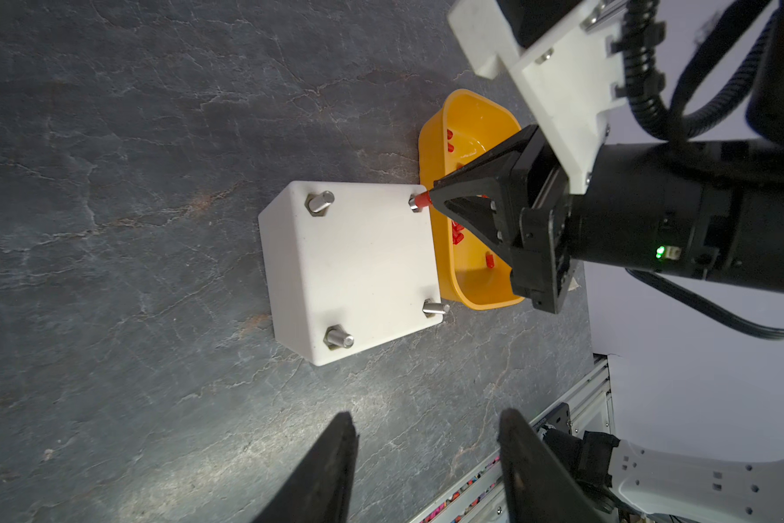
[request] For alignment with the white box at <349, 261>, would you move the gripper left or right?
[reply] Left
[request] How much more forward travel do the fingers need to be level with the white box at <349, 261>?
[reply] 11.2 cm
